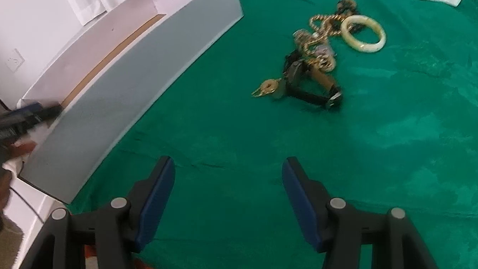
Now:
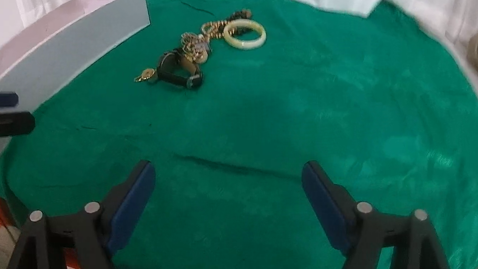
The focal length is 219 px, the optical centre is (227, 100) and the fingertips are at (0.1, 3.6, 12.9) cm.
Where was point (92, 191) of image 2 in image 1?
[239, 250]
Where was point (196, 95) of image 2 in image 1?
[340, 119]
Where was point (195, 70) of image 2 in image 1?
[332, 84]
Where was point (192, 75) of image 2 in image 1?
[332, 92]
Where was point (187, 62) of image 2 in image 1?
[317, 73]
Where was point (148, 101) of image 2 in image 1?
[281, 125]
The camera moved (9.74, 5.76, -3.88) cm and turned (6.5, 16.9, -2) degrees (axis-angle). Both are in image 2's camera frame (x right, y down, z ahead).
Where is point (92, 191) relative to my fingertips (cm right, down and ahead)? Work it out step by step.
In image 1: (239, 250)
Lens distortion: large, but it mostly cancels out here
Corrected for the turn = (239, 250) rotated by (-6.5, -16.9, 2) degrees = (165, 295)
Disparity in y = 295 - 191 = 104 px
Pixels from centre = 295 - 100 = 195 px
Depth = (focal length × move down - pixels from centre × move ahead) / disparity = (219 × 5.76 - 195 × (-3.88)) / 104 = (1261.44 - (-756.6)) / 104 = 2018.04 / 104 = 19.4 cm
Right of the camera ≈ -14.9 cm
Down from the camera ≈ 10.0 cm
From the fingertips = (right, down, depth) - fingertips = (-14.9, 10.0, 19.4) - (0.1, 3.6, 12.9) = (-15.0, 6.4, 6.5) cm
Is that point where the fingertips would close? no
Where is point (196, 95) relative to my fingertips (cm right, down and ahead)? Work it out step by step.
In image 1: (340, 119)
Lens distortion: too large to triangulate
Depth ≈ 29.1 cm
Right of the camera = (x - centre x) × depth / focal length = (196 - 227) × 29.1 / 219 = -4.1 cm
Down from the camera = (y - centre y) × depth / focal length = (95 - 100) × 29.1 / 219 = -0.7 cm
From the fingertips = (right, down, depth) - fingertips = (-4.1, -0.7, 29.1) - (0.1, 3.6, 12.9) = (-4.2, -4.3, 16.2) cm
Is that point where the fingertips would close? no
